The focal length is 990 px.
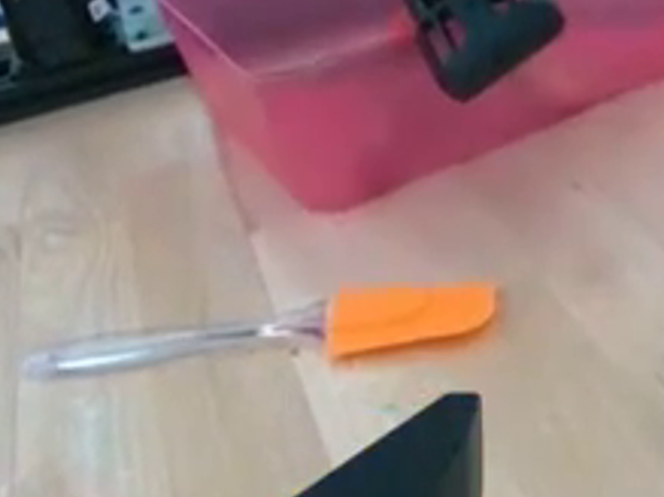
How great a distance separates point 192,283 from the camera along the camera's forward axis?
40.6cm

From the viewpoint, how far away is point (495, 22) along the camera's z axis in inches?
14.63

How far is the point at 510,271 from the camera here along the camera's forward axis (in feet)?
1.178

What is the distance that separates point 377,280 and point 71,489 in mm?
126

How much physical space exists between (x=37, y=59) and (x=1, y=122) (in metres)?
0.042

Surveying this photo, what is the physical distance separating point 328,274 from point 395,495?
309 mm

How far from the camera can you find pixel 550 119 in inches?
17.32

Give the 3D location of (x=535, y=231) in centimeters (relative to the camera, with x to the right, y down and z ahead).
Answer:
(8.0, -0.7, 37.8)

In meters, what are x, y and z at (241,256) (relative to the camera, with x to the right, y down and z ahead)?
(-0.034, 0.003, 0.415)

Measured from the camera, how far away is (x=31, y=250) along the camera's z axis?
45.9 centimetres

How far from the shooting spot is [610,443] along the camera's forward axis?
279mm

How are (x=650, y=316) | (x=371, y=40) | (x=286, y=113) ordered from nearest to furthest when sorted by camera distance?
(x=650, y=316) < (x=286, y=113) < (x=371, y=40)

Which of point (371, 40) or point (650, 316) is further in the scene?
point (371, 40)

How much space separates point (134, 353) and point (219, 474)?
7.9cm

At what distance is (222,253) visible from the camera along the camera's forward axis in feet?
1.381

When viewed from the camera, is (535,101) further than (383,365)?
Yes

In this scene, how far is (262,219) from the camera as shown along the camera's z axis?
0.435 metres

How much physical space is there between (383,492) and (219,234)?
1.178ft

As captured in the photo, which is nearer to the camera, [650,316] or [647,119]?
[650,316]

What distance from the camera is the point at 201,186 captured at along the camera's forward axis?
476 millimetres

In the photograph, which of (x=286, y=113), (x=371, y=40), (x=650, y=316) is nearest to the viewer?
(x=650, y=316)

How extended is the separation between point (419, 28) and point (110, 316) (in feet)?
0.533

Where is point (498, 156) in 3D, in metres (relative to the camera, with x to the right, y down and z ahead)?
(0.075, -0.041, 0.431)
